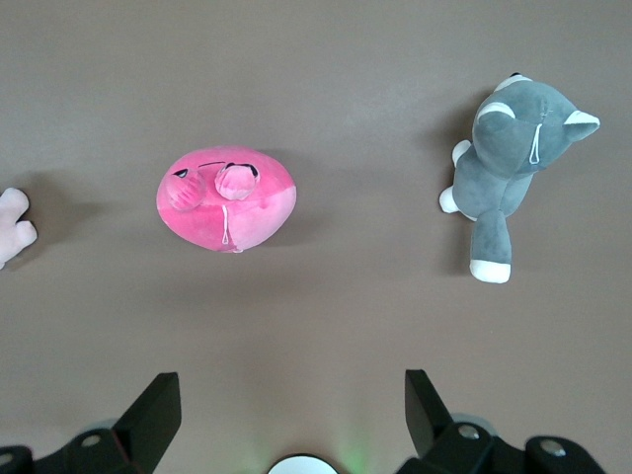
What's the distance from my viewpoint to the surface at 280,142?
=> 59.6 centimeters.
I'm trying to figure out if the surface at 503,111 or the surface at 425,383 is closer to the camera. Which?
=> The surface at 425,383.
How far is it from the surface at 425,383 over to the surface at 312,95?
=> 52.2 centimeters.
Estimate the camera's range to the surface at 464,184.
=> 54.0 centimeters.
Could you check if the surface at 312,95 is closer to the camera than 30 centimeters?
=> No.
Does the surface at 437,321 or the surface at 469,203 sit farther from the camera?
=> The surface at 437,321.
